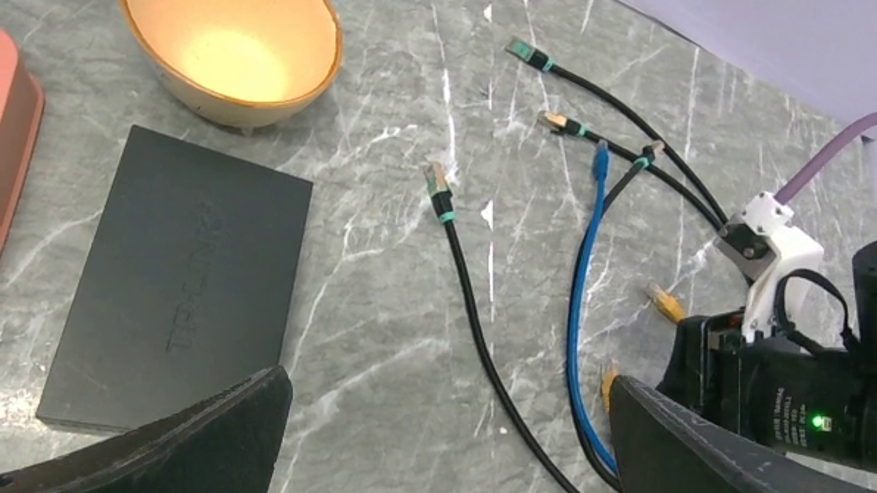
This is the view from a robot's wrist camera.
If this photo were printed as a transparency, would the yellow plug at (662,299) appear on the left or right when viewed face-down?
left
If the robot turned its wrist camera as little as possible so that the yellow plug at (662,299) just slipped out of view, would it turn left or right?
left
